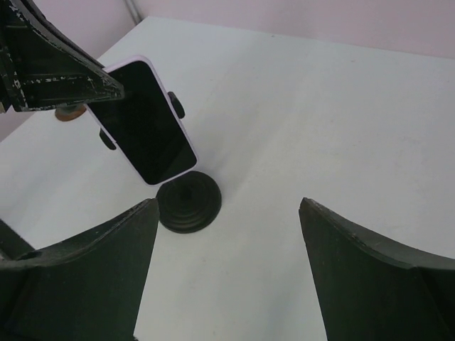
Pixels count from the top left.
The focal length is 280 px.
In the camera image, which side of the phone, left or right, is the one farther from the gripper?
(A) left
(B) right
(A)
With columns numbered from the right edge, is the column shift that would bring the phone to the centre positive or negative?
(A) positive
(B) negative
(B)
